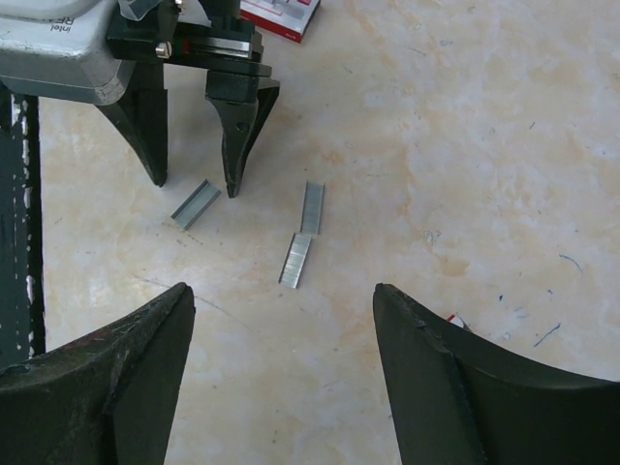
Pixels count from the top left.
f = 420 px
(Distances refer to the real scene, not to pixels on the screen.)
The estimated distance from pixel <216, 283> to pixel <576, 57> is 32 centimetres.
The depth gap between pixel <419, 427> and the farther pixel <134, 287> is 18 centimetres.
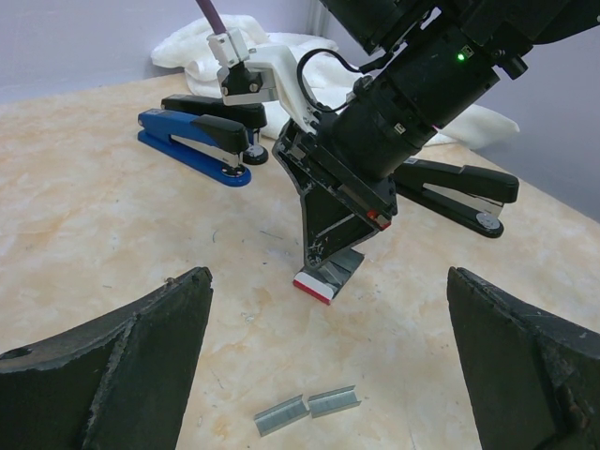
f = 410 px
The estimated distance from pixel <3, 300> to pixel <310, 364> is 24 centimetres.
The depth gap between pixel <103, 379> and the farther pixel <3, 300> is 24 centimetres.
